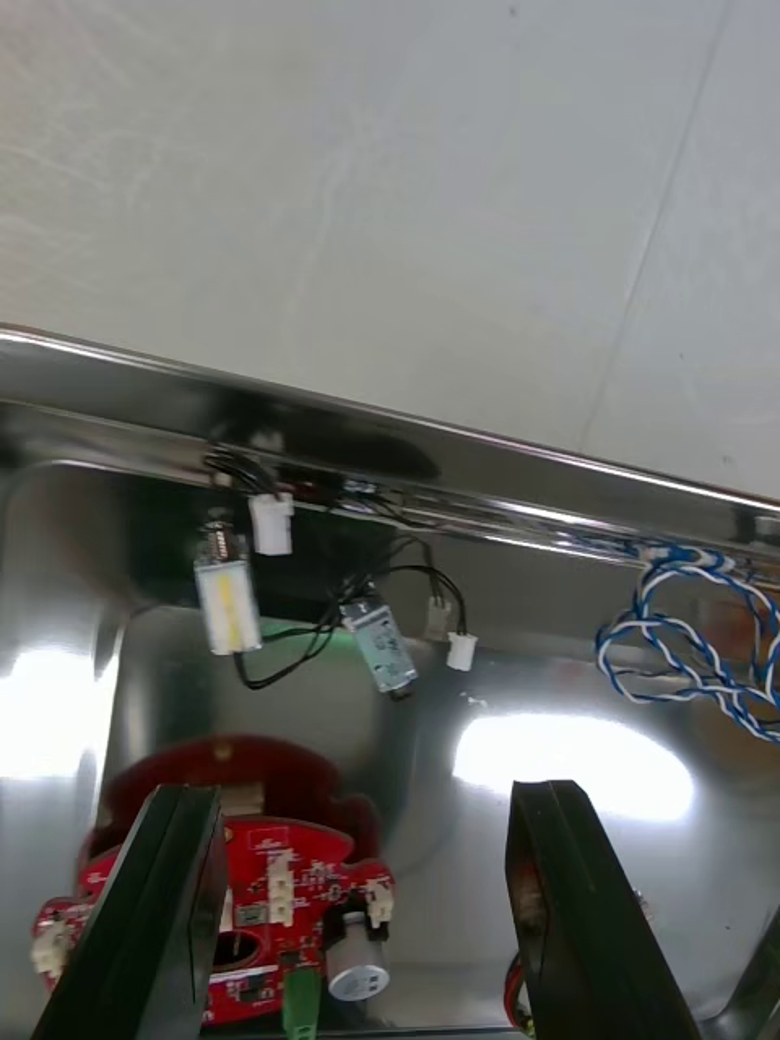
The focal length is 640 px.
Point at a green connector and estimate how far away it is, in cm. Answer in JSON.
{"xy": [301, 995], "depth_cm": 17.9}
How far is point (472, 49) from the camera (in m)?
0.126
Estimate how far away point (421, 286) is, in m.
0.139
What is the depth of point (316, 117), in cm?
12.5
